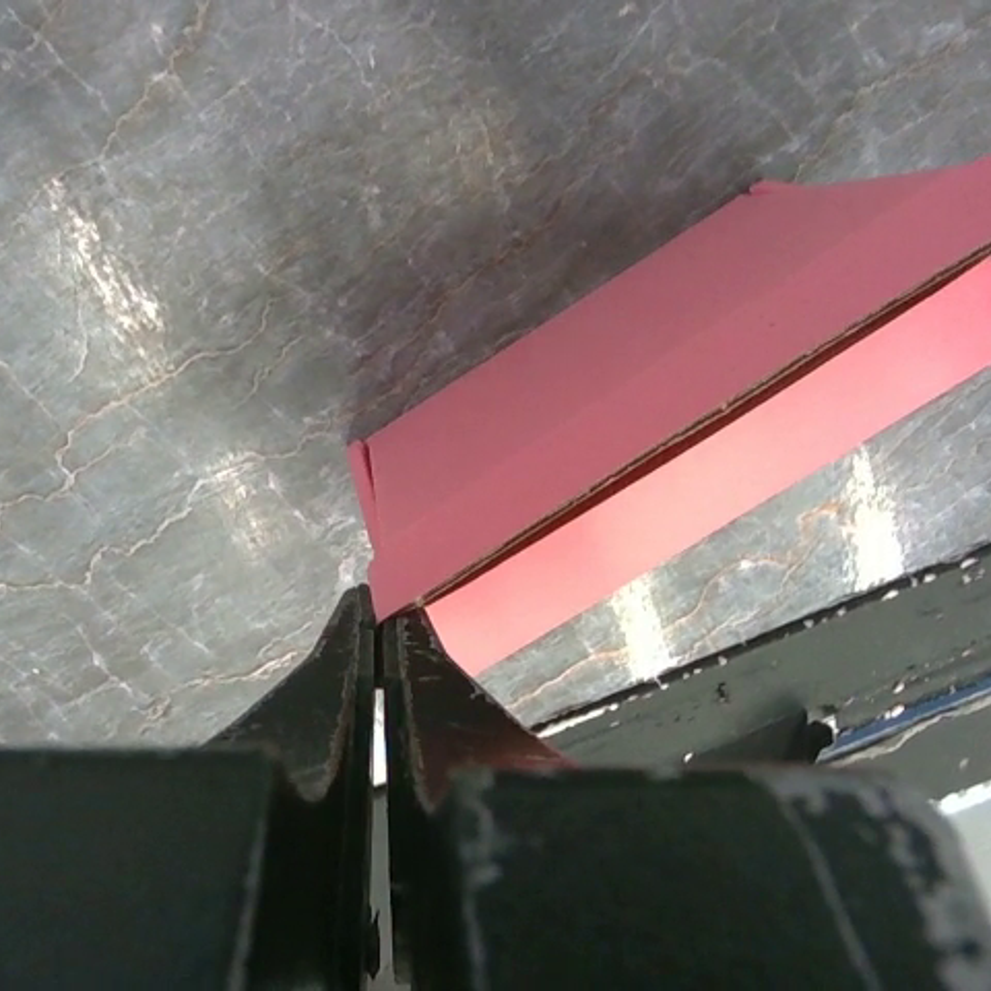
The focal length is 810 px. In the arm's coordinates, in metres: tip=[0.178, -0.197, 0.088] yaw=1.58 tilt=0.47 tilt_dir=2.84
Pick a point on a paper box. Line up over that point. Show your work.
Paper box: pixel (814, 310)
Spot straight below the gripper: (338, 454)
Offset right in the image ≈ 0.072 m
Offset up in the image ≈ 0.052 m
Image right, in the arm's axes = (cos(yaw), sin(yaw)) = (cos(1.58), sin(1.58)) = (-0.009, 1.000)
Image up, in the arm's axes = (-sin(yaw), cos(yaw)) = (-1.000, -0.009)
Move = offset right × image right + offset up × image up = 0.072 × (-0.009, 1.000) + 0.052 × (-1.000, -0.009) = (-0.053, 0.072) m
New position = tip + move = (0.178, -0.197) + (-0.053, 0.072) = (0.125, -0.125) m
Distance to move = √((-0.053)² + 0.072²) = 0.089 m
Lined up before the move (within 0.02 m)? 0.089 ≥ 0.02, so no
